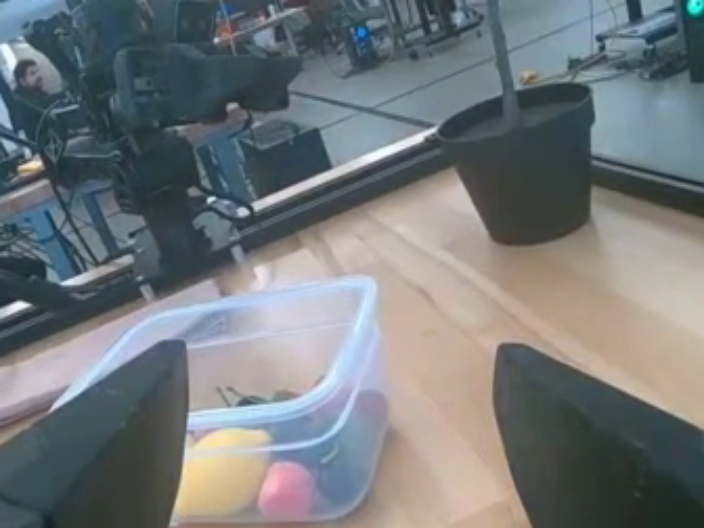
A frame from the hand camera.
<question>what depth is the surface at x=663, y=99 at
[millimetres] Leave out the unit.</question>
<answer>3574</answer>
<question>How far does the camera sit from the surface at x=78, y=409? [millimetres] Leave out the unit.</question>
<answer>72</answer>
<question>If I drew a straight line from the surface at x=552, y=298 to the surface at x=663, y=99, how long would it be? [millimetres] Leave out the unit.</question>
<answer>3527</answer>
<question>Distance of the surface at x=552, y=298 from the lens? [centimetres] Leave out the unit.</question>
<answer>46.3</answer>
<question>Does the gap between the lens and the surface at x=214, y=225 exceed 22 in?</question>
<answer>Yes</answer>
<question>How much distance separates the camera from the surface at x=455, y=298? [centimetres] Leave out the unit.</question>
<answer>50.3</answer>
